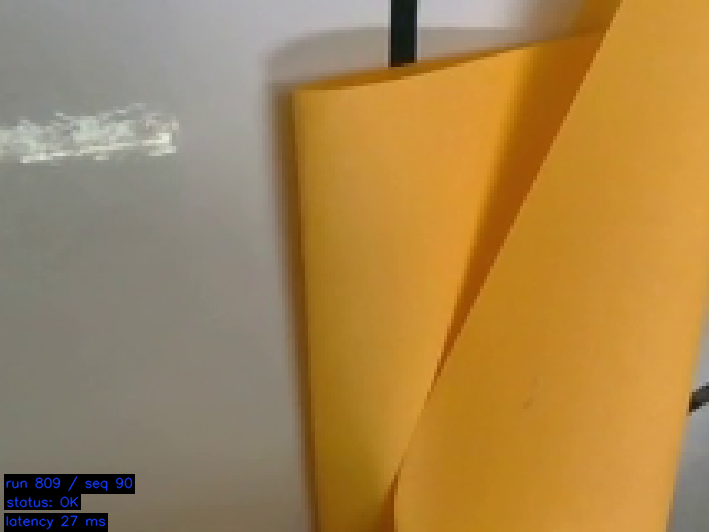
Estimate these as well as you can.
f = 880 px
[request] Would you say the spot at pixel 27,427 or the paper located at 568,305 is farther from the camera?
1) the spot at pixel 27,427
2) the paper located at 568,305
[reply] 2
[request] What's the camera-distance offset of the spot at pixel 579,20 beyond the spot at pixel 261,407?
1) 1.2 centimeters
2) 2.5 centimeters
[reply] 2
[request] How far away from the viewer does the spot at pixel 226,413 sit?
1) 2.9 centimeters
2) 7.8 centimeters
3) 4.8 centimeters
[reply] 2
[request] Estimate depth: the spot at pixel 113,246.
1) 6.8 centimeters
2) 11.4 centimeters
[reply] 1
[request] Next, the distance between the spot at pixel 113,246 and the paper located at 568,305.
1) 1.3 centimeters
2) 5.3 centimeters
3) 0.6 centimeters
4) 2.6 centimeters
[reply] 2
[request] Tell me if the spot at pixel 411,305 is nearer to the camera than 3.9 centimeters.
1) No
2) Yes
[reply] 1
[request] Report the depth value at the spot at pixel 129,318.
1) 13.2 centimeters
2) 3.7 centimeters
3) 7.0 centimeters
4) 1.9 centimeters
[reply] 3
